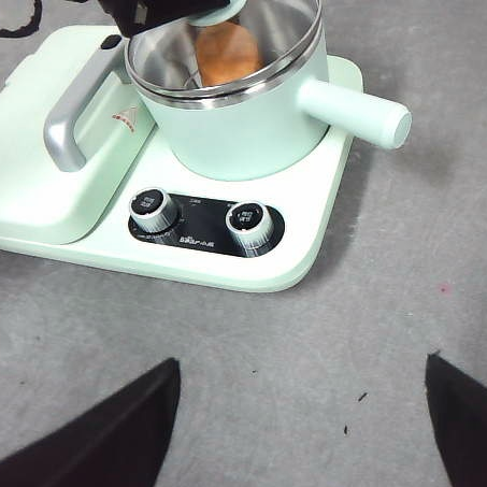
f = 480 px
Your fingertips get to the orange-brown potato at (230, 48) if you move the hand 0.054 metres left, 0.086 metres up and 0.297 metres forward.
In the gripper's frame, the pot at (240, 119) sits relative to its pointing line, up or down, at 0.037 metres up.
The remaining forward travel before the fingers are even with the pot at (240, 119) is 0.263 metres.
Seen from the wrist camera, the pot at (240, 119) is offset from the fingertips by 0.045 metres left.
